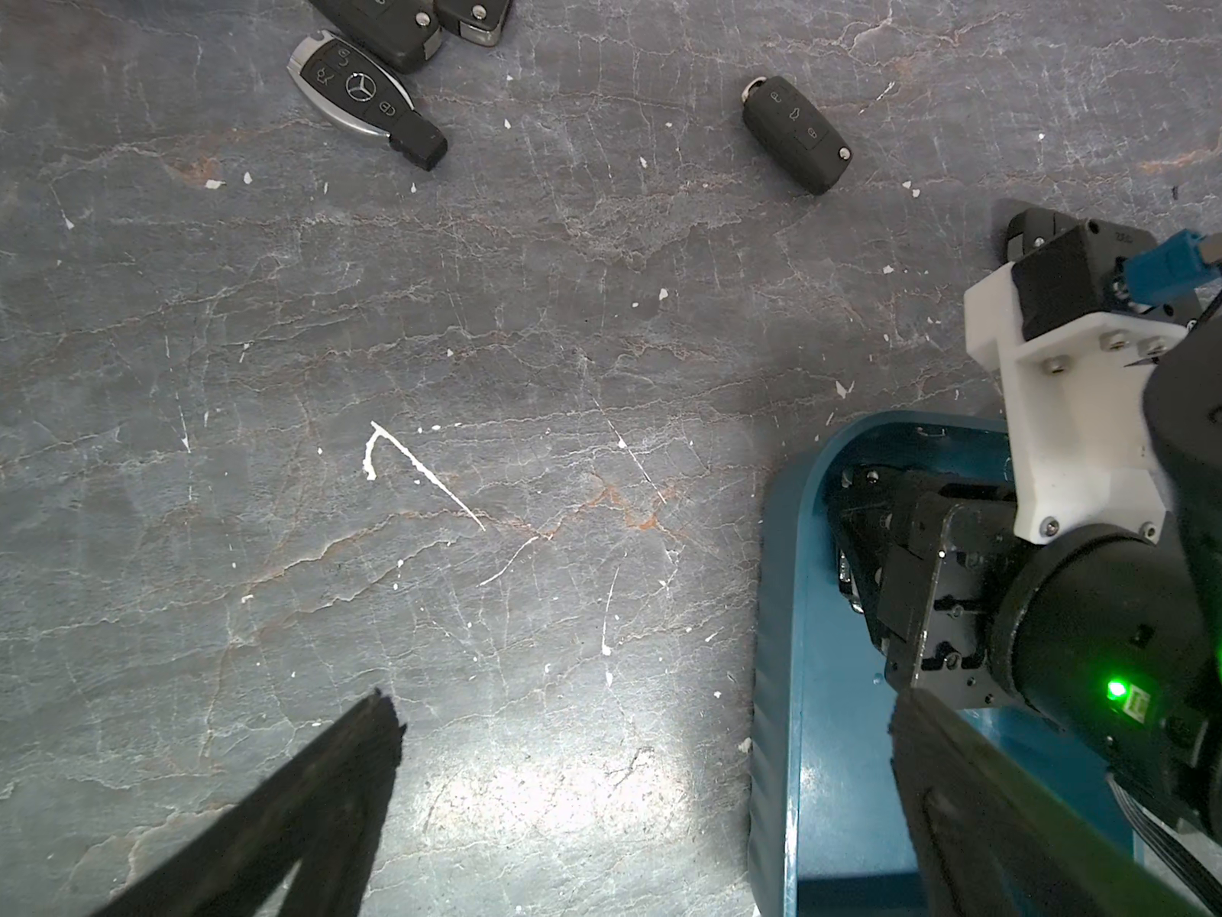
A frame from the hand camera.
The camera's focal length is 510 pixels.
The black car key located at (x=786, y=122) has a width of 34 millimetres.
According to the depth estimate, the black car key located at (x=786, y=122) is 279 millimetres from the camera.
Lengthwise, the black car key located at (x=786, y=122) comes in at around 69 millimetres.
